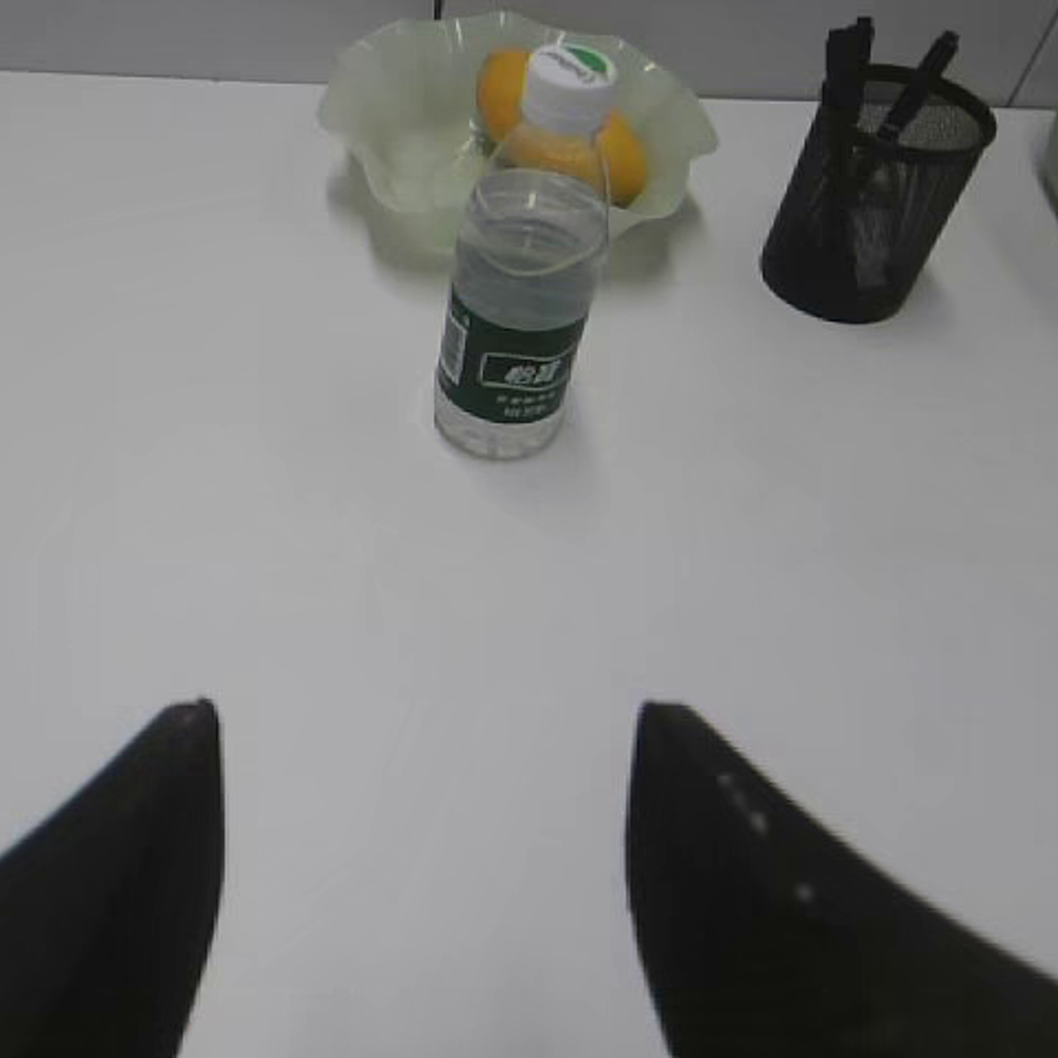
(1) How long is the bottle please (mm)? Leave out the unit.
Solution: 171
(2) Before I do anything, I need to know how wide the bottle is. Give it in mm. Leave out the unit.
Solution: 56
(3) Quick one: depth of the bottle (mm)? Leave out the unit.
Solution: 403
